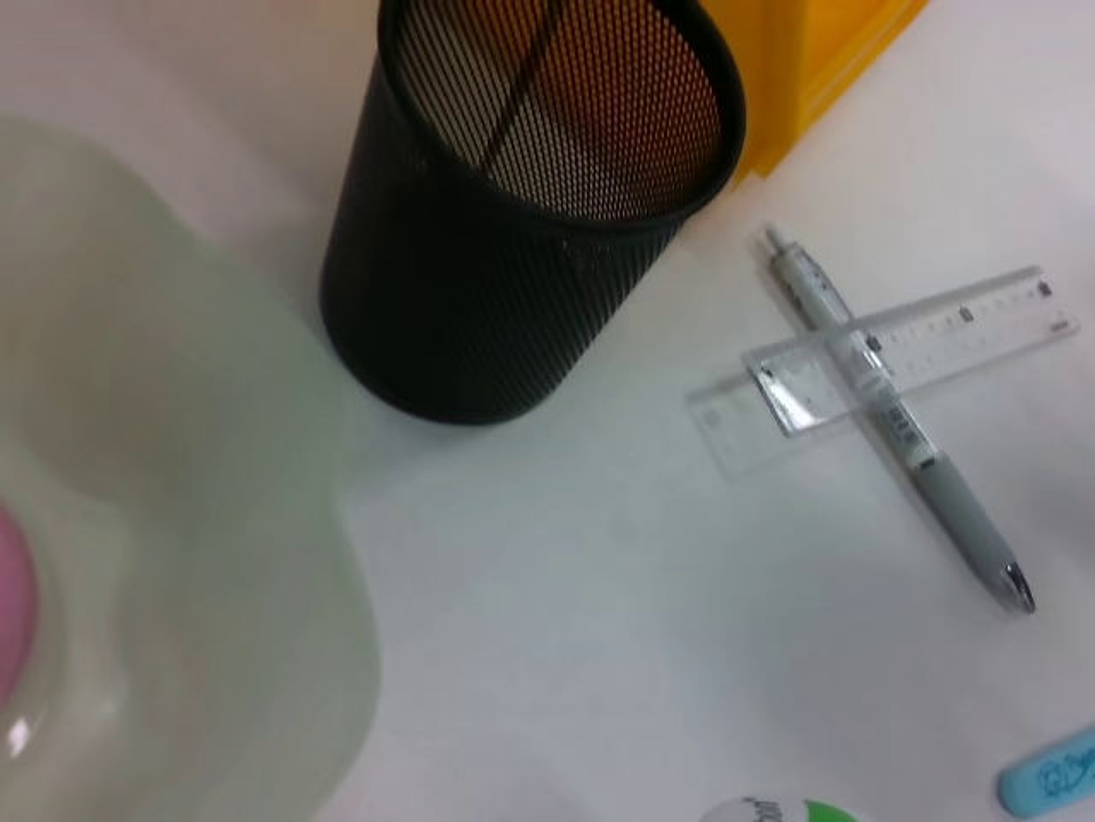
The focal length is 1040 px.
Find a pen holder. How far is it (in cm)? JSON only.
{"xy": [512, 225], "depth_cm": 21.0}
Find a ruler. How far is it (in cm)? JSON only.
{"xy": [892, 360], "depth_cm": 34.8}
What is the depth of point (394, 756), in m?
0.257
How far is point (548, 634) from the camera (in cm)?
28.2
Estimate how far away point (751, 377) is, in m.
0.324
